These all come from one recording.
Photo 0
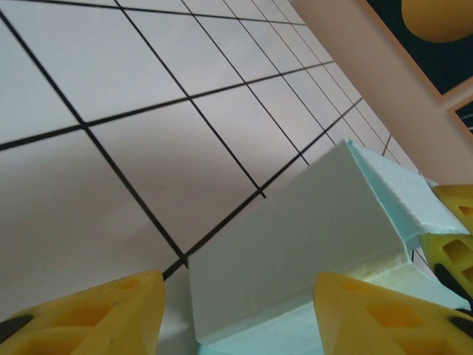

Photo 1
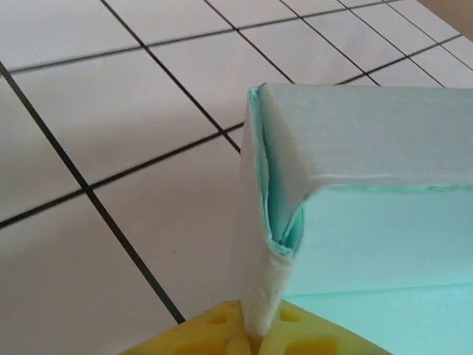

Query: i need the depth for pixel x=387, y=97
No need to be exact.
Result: 8 cm
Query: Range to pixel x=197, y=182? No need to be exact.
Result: 22 cm
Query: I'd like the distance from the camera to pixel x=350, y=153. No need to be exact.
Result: 6 cm
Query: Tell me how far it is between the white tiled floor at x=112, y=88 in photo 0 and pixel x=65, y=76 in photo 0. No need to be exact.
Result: 3 cm
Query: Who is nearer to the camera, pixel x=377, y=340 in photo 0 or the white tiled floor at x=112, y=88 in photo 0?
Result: pixel x=377, y=340 in photo 0
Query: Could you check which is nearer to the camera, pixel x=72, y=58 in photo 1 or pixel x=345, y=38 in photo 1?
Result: pixel x=72, y=58 in photo 1
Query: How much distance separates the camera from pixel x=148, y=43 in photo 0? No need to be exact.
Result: 25 cm
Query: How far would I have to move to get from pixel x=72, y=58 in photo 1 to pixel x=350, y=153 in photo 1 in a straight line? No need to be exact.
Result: 25 cm
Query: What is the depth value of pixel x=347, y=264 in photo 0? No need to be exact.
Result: 9 cm
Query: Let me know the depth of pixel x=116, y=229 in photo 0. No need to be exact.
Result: 16 cm
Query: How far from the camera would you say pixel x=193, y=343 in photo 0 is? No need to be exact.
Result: 15 cm
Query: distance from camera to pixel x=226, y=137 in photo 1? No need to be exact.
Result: 25 cm
